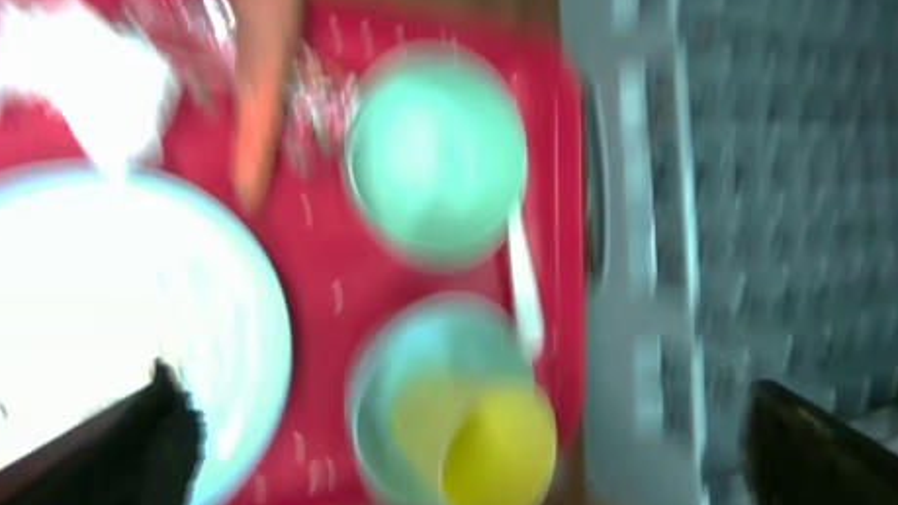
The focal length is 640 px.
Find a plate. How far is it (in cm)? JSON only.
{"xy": [71, 257], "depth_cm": 30.4}
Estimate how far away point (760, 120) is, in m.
0.514
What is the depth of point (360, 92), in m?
0.389
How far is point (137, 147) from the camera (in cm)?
31.1
